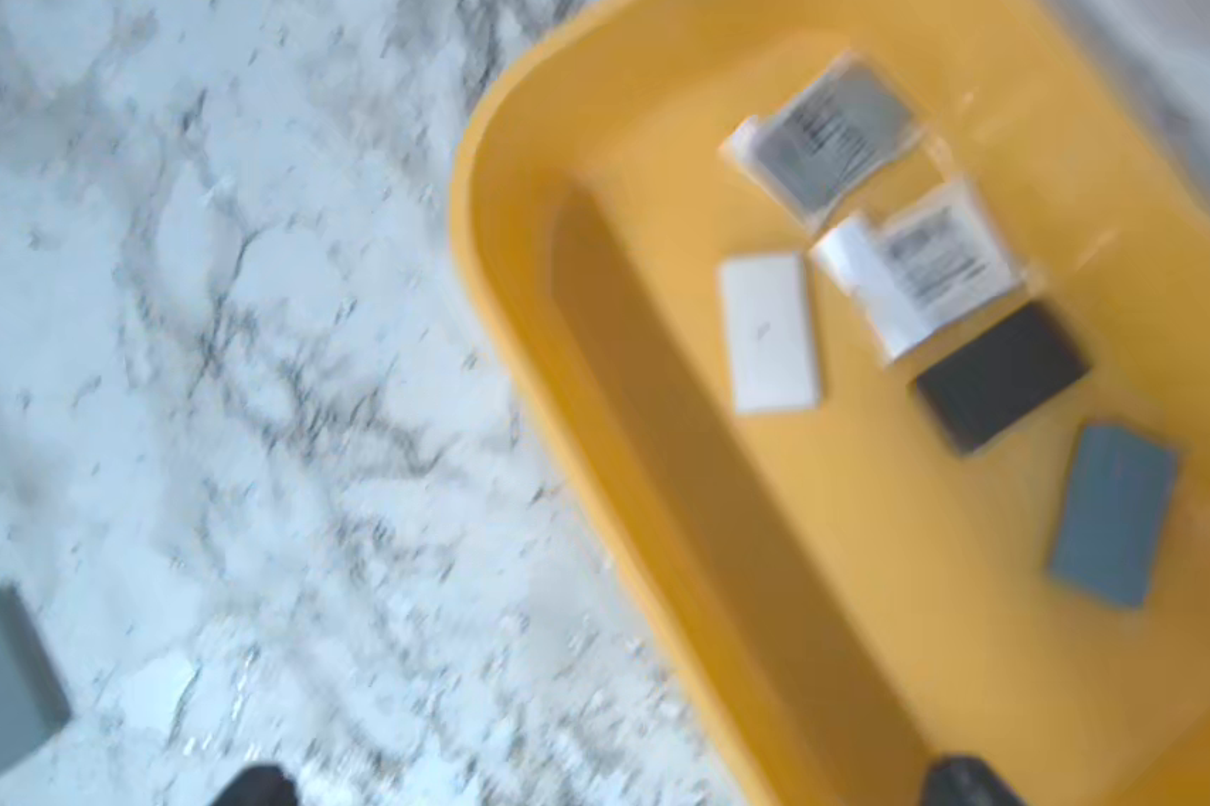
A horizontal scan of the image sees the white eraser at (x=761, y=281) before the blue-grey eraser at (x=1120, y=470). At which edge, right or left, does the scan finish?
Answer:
right
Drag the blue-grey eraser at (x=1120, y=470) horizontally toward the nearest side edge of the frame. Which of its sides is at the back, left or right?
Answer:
left
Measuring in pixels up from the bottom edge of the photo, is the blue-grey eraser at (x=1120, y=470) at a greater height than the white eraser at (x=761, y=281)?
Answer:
no
